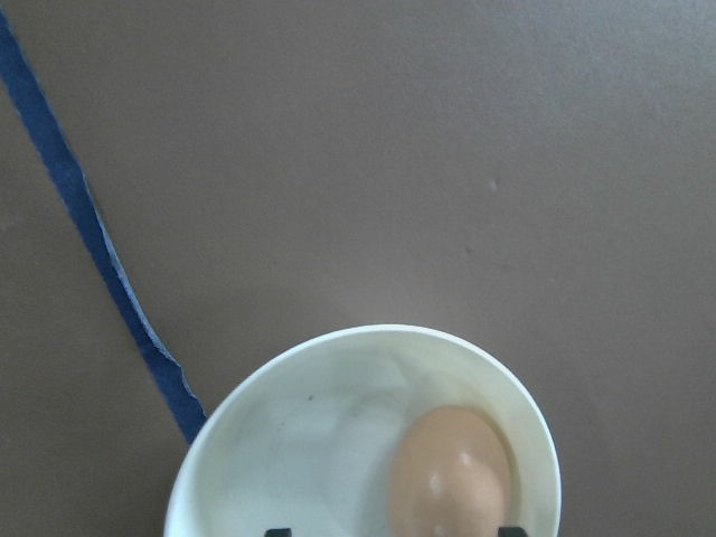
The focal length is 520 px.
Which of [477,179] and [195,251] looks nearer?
[195,251]

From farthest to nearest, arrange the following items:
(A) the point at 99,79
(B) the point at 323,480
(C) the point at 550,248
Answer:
1. (C) the point at 550,248
2. (B) the point at 323,480
3. (A) the point at 99,79

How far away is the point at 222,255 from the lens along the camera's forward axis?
0.600 ft

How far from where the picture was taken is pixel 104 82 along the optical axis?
171 mm

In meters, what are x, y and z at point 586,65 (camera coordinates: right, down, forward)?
(0.093, -0.084, 0.212)

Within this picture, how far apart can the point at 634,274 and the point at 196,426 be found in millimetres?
188

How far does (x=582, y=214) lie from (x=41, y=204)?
20.1 centimetres

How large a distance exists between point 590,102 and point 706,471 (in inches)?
6.93

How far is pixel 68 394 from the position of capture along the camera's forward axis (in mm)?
173

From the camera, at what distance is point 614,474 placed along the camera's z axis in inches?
8.91

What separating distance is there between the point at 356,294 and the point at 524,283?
0.229 feet

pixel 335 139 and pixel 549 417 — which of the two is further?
pixel 549 417

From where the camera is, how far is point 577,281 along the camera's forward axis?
0.711 feet

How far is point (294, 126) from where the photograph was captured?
186 mm

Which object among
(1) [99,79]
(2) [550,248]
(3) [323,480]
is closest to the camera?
(1) [99,79]

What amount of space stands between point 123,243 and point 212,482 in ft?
0.277

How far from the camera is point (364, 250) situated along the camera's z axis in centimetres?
19.5

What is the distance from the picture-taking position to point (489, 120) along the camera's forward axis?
204 mm

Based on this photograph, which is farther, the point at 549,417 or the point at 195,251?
the point at 549,417

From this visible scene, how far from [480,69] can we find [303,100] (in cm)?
7.1

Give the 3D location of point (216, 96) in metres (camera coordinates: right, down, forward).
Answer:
(-0.049, -0.060, 0.180)

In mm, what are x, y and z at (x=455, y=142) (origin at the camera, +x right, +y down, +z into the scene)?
(38, -50, 201)

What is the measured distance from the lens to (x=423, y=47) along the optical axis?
196 millimetres
